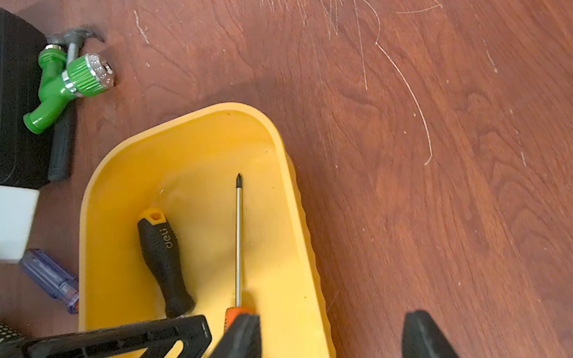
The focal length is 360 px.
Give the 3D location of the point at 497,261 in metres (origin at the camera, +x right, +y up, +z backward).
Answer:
(0.155, -0.056, -0.256)

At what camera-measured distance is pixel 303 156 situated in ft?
1.058

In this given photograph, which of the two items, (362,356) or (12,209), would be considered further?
(362,356)

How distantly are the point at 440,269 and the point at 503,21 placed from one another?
20.8 cm

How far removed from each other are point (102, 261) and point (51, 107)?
0.592 feet

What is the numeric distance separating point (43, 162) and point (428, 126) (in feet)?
1.246

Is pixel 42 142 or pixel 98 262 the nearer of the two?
pixel 98 262

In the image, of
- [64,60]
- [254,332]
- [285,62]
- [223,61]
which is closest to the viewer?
[254,332]

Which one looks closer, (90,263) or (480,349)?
(480,349)

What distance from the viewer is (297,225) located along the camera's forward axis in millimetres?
241

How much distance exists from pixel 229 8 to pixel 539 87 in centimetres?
31.5

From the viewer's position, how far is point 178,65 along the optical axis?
393mm

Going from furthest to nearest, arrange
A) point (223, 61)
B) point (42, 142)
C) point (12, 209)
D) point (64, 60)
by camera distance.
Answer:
point (64, 60), point (42, 142), point (223, 61), point (12, 209)

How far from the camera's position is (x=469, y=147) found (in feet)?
0.906

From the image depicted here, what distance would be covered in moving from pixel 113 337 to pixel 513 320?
248 mm

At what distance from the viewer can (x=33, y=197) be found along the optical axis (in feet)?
0.712

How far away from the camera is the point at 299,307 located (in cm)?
29.4

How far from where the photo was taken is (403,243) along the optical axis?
0.280 meters

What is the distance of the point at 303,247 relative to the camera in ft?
0.775

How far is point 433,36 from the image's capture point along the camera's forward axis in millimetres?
304

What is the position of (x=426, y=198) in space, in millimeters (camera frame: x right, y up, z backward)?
(112, -14, -280)

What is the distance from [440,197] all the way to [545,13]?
0.181m

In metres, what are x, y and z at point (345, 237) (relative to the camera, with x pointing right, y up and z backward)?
(0.049, -0.042, -0.296)
